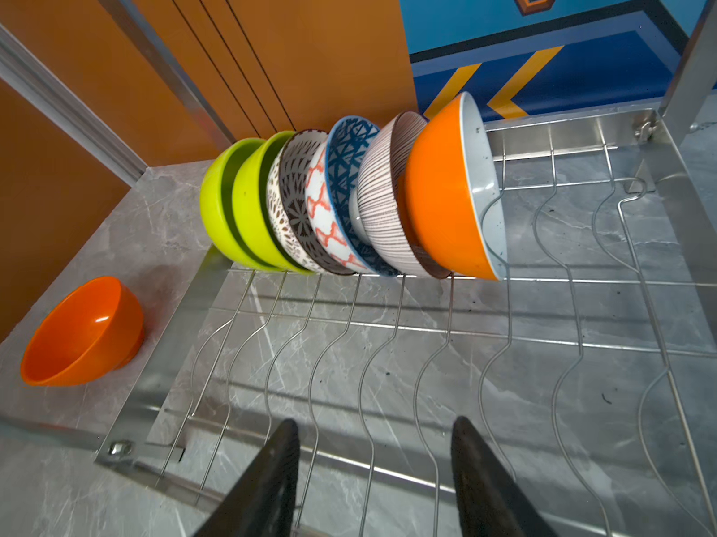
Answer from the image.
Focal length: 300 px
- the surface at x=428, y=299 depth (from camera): 267 mm
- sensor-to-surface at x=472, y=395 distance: 215 mm
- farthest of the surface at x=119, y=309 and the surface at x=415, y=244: the surface at x=119, y=309
